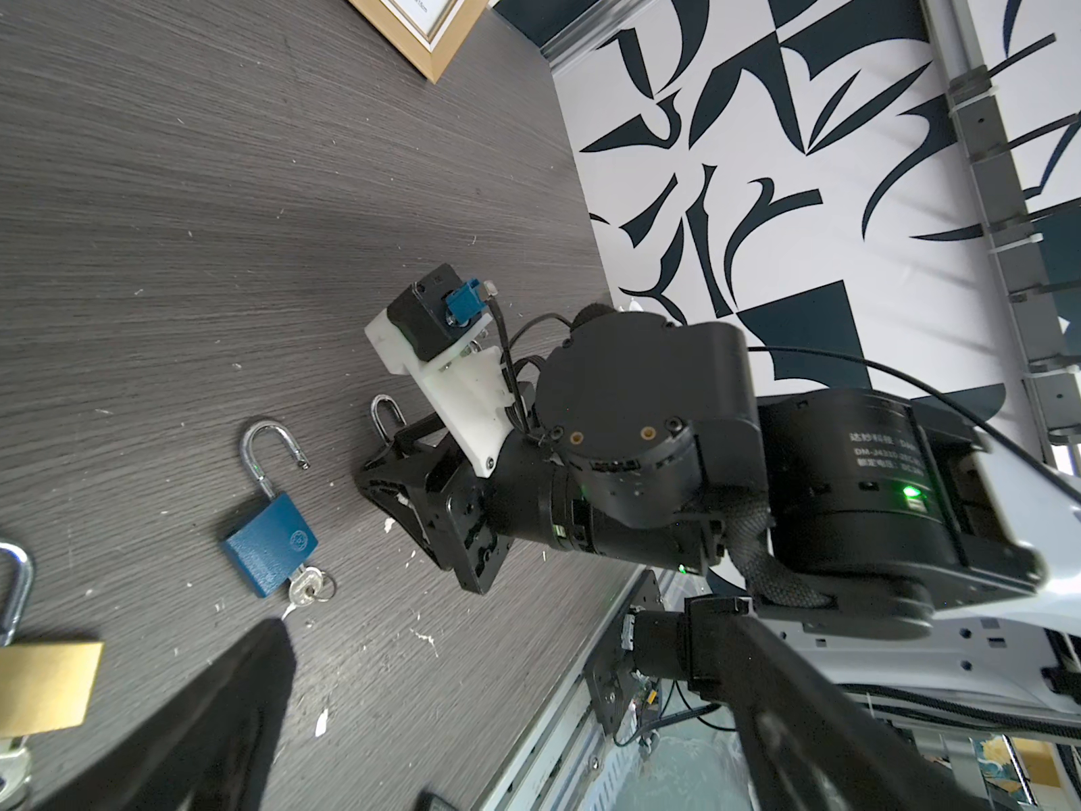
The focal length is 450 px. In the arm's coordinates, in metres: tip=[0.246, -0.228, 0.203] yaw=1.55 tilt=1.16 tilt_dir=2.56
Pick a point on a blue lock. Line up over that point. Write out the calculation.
Blue lock: at (273, 545)
Going straight down, the gripper lands at: (173, 630)
Gap right in the picture ≈ 0.031 m
Gap up in the picture ≈ 0.036 m
Picture right, in the arm's axes = (cos(yaw), sin(yaw)) = (cos(1.55), sin(1.55)) = (0.021, 1.000)
Picture up, in the arm's axes = (-sin(yaw), cos(yaw)) = (-1.000, 0.021)
Move = gap right * picture right + gap up * picture up = 0.031 * (0.021, 1.000) + 0.036 * (-1.000, 0.021) = (-0.035, 0.032) m
New position = tip + move = (0.246, -0.228) + (-0.035, 0.032) = (0.211, -0.196) m
Distance to move = sqrt((-0.035)^2 + 0.032^2) = 0.047 m
Lined up before the move (within 0.02 m)? 0.047 >= 0.02, so no
